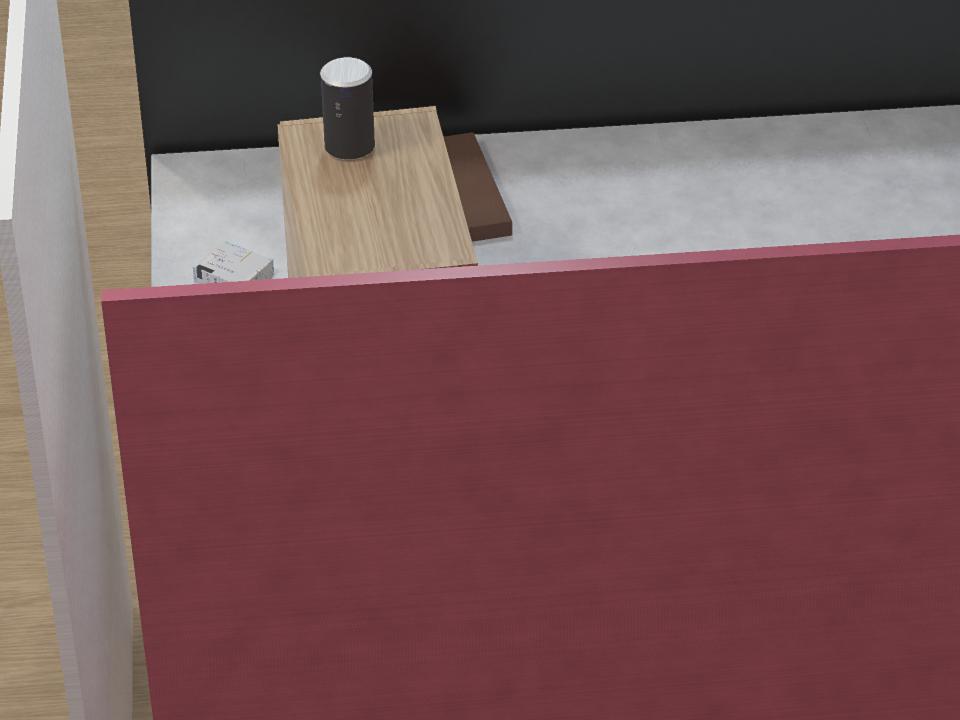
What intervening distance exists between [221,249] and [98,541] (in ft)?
1.62

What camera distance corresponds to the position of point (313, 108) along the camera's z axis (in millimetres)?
4044

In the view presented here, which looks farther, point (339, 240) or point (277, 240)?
point (277, 240)

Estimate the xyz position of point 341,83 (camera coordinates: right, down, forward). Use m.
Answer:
(-0.177, -0.353, 3.455)

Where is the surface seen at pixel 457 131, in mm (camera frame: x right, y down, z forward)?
(-34, -345, 4095)

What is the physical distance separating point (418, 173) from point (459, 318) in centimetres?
55.5

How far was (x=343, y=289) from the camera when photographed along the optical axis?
2952mm

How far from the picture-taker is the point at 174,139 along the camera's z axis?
4.05 meters

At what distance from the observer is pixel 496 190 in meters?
3.93

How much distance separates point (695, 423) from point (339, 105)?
2.241 ft

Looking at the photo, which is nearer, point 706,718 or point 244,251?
point 706,718

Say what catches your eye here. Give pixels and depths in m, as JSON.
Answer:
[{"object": "box", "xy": [232, 265], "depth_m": 3.793}]

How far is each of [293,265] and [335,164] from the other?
6.24 inches

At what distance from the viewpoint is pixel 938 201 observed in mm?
3942

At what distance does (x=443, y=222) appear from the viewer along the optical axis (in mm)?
3425

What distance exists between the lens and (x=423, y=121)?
360.1cm

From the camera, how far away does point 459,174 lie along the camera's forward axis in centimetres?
396.0
